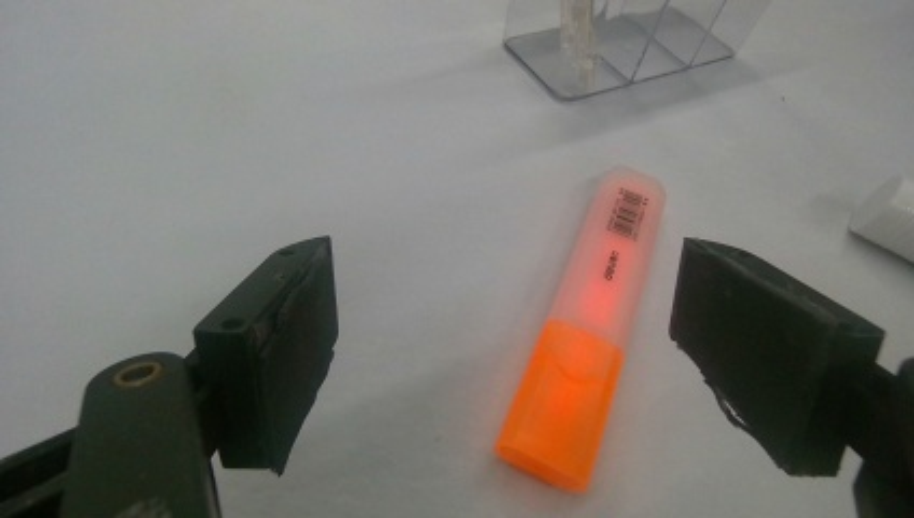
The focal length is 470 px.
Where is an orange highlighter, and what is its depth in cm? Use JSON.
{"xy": [550, 437], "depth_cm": 11.5}
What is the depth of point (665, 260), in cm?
17.2
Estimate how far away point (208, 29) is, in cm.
23.5
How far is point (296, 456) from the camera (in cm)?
12.1
